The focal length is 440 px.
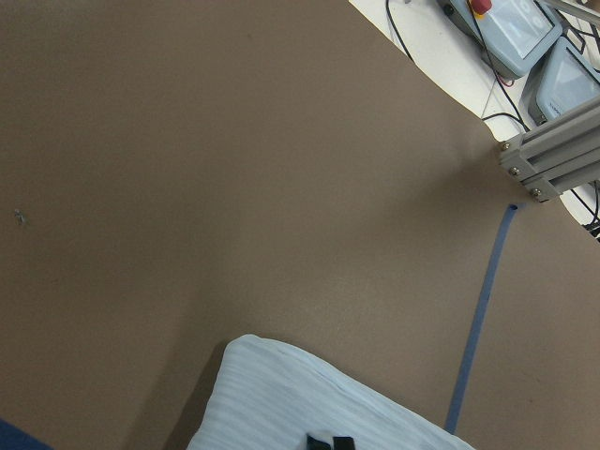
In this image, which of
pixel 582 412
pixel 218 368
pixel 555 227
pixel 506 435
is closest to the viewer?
pixel 218 368

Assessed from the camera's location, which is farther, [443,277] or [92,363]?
[443,277]

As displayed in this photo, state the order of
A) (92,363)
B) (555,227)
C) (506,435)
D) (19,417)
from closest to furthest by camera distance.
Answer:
1. (19,417)
2. (92,363)
3. (506,435)
4. (555,227)

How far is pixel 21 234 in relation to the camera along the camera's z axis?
0.22 meters

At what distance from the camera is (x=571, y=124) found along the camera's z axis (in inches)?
14.38

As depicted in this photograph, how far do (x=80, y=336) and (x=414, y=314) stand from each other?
0.22 meters

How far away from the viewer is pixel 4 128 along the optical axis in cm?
23.2

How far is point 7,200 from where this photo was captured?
22.2 centimetres

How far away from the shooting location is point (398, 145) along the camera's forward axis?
372 mm

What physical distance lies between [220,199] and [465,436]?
0.791ft

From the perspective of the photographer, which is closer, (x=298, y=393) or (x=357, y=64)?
(x=298, y=393)

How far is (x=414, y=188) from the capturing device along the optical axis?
365mm

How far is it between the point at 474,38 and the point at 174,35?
1.783ft

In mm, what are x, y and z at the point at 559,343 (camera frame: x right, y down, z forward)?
(233, 104, 391)

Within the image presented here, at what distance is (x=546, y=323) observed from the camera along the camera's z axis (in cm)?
39.1

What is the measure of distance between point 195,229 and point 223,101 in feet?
0.32

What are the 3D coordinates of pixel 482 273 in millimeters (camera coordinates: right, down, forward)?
(155, 39, 372)

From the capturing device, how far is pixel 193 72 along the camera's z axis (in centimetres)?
29.8

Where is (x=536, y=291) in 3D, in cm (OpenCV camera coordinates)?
(21.6, 5.8, 39.9)

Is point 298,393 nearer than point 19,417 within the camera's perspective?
No

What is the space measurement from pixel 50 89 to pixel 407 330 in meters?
0.28

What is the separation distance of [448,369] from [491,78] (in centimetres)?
51.4

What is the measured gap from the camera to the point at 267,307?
0.27m
